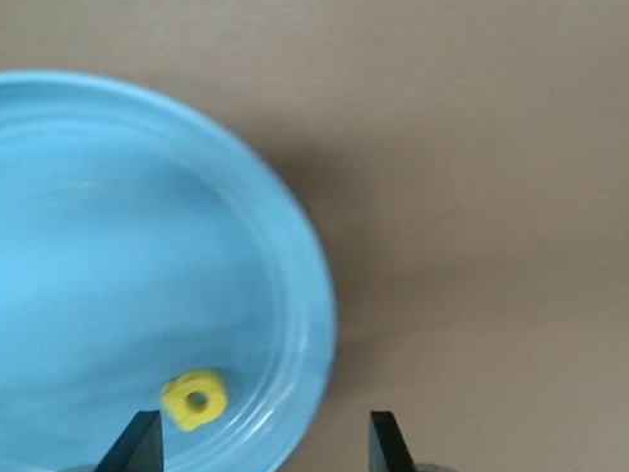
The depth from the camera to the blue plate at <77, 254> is 190 millimeters.
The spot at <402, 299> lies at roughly 233 millimeters from the camera.
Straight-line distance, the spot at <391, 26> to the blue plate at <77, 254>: 154 millimeters.
